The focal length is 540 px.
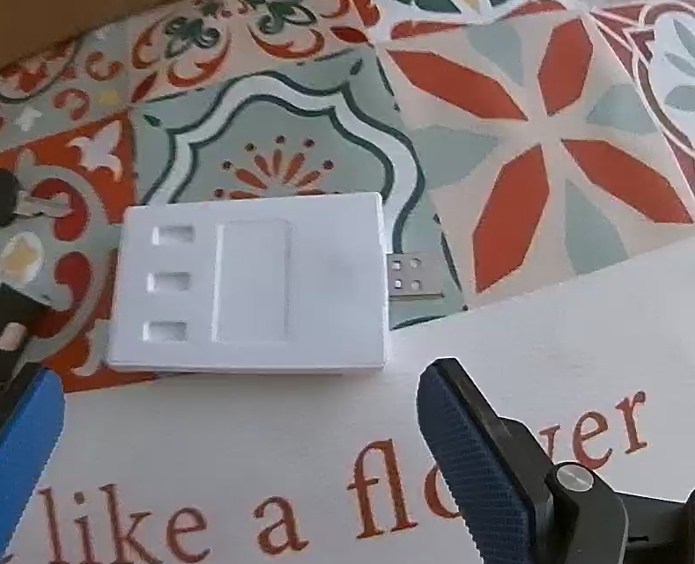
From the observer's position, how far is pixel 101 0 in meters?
0.179

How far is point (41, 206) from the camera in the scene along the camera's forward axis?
0.556 feet

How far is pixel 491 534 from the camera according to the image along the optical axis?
83 mm

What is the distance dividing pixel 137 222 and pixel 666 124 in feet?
0.609

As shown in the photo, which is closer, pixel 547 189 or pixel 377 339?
pixel 377 339

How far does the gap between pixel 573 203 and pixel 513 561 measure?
0.391 feet

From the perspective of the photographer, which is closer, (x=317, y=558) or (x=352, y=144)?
(x=317, y=558)

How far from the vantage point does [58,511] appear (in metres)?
0.139

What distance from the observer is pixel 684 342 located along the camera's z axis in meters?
0.147

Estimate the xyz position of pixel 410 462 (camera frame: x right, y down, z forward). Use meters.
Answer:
(0.019, 0.049, 0.142)

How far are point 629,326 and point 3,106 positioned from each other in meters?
0.249

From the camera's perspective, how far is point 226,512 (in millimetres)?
139

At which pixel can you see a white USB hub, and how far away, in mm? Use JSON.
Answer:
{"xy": [253, 282], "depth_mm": 142}

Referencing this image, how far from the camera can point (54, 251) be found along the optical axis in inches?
6.48

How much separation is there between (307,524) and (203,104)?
5.59 inches

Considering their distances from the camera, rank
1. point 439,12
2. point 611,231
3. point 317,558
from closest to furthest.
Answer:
point 317,558, point 611,231, point 439,12

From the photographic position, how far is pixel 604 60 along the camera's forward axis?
178 mm

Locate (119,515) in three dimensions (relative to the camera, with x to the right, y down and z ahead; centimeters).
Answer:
(-6.3, 7.1, 13.9)

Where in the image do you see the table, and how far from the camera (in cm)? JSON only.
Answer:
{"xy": [671, 410], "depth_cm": 14.2}
